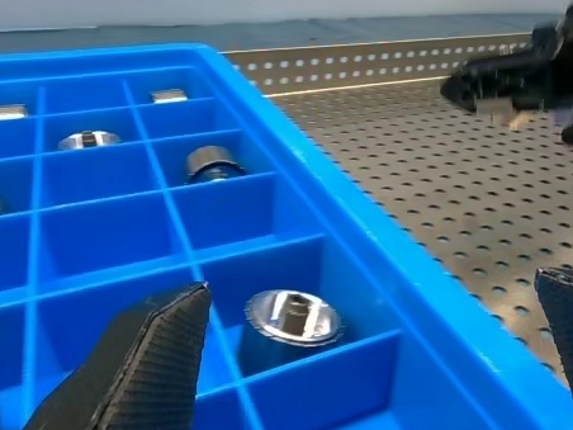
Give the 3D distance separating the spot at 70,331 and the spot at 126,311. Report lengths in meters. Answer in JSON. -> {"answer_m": 0.103}
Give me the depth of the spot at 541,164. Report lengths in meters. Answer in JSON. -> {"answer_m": 0.370}
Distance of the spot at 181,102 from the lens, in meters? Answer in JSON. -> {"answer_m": 0.319}
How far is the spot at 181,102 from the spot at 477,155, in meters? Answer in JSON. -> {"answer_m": 0.222}
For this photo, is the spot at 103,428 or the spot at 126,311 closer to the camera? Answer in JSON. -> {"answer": "spot at 103,428"}
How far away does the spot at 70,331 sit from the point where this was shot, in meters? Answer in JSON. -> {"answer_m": 0.174}
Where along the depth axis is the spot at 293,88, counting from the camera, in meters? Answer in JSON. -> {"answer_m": 0.479}
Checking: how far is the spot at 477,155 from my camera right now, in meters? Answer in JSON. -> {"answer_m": 0.378}
